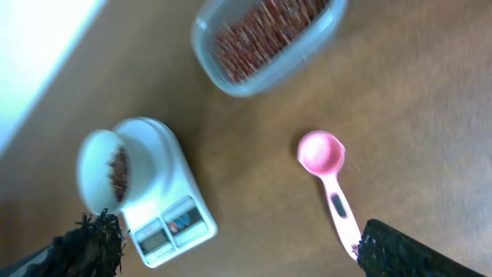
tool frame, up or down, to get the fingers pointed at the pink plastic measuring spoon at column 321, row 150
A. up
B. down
B
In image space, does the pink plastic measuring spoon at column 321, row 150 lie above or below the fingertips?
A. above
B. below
A
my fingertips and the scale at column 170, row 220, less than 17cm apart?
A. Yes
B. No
B
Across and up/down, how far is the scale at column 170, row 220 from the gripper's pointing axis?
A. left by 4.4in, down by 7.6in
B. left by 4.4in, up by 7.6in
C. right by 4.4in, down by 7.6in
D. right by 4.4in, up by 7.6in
A
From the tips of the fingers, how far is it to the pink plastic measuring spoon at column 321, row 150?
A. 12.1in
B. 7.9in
B
